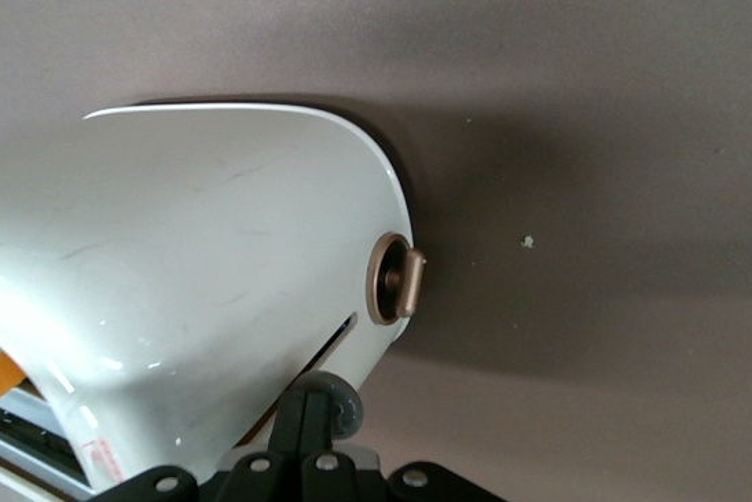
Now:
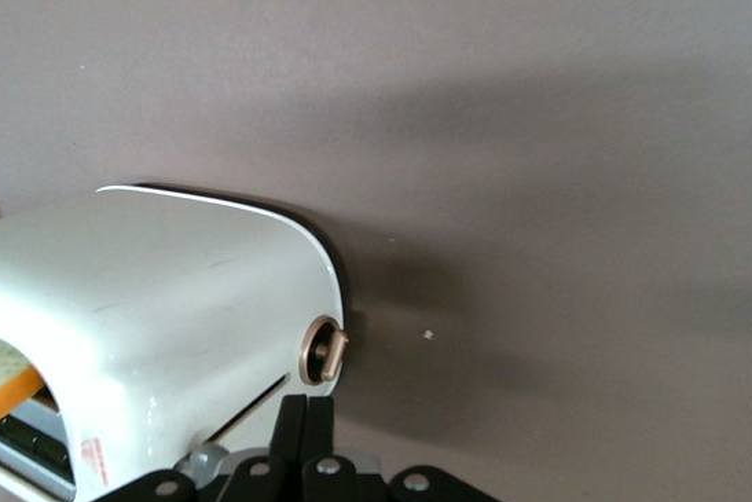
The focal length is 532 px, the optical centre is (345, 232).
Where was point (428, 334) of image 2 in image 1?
[528, 242]
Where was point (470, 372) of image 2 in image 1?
[590, 283]
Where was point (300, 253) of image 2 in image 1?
[348, 153]
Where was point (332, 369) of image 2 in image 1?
[409, 300]
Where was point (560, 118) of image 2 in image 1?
out of view
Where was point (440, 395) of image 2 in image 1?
[548, 317]
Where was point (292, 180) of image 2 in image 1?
[322, 63]
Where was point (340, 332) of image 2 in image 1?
[414, 251]
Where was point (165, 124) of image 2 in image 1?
[149, 20]
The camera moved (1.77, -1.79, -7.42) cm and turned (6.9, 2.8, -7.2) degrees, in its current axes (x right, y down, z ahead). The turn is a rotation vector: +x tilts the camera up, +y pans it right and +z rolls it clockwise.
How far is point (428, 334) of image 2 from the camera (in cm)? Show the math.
Match in image 1: (528, 242)
Lens distortion: small
Without the rotation = (528, 242) rotated by (-6.9, -2.8, 7.2) degrees = (495, 327)
Parallax in x = 495 − 428 = 67 px
Pixels from centre = 495 − 345 = 150 px
Depth = (focal length × move right − pixels from centre × move ahead) ÷ parallax = (532 × 1.77 − 150 × (-7.42)) ÷ 67 = (941.64 − (-1113)) ÷ 67 = 2054.64 ÷ 67 = 30.7 cm
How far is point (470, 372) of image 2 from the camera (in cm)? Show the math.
Match in image 1: (590, 283)
Lens distortion: small
Without the rotation = (590, 283) rotated by (-6.9, -2.8, 7.2) degrees = (552, 376)
Parallax in x = 552 − 470 = 82 px
Pixels from centre = 552 − 345 = 207 px
Depth = (focal length × move right − pixels from centre × move ahead) ÷ parallax = (532 × 1.77 − 207 × (-7.42)) ÷ 82 = (941.64 − (-1535.94)) ÷ 82 = 2477.58 ÷ 82 = 30.2 cm
